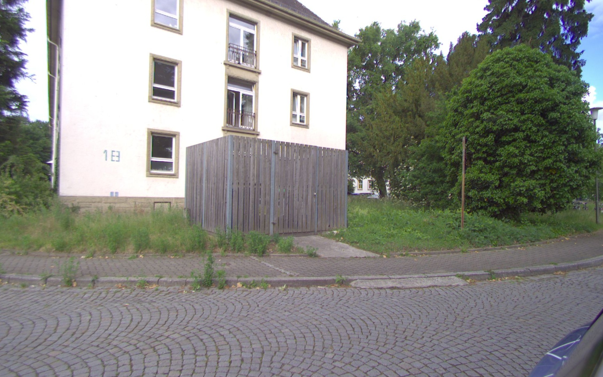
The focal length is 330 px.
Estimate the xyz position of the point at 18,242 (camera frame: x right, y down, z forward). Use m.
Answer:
(-6.62, 1.22, 7.56)

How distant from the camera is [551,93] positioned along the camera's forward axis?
455 inches

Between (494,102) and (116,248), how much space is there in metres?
13.2

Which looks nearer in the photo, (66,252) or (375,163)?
(66,252)

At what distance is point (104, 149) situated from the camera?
1461cm

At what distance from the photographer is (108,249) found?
715 cm

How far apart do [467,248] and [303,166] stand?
15.4 feet

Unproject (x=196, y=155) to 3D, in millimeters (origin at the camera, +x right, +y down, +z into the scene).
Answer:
(-3193, -963, 9991)

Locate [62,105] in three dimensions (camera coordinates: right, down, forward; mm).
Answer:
(-10053, -3346, 13654)

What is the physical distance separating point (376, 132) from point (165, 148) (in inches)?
555

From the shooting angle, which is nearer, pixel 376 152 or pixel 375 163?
pixel 376 152

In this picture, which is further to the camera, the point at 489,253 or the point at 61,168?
the point at 61,168

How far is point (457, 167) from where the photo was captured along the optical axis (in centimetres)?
1450

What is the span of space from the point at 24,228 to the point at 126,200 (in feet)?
20.0

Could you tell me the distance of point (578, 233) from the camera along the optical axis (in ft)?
42.2

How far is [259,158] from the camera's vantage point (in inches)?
341

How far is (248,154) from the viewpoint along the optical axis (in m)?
8.43

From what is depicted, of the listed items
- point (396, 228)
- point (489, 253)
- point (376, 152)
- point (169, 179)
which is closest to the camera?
point (489, 253)

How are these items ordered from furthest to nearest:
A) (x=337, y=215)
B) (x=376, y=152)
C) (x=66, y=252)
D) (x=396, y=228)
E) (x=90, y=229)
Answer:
(x=376, y=152) → (x=337, y=215) → (x=396, y=228) → (x=90, y=229) → (x=66, y=252)

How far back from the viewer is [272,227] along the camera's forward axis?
8862 mm

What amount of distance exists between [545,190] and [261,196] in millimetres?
10000

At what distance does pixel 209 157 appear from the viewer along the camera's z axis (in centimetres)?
911

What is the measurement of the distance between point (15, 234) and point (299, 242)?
7561mm
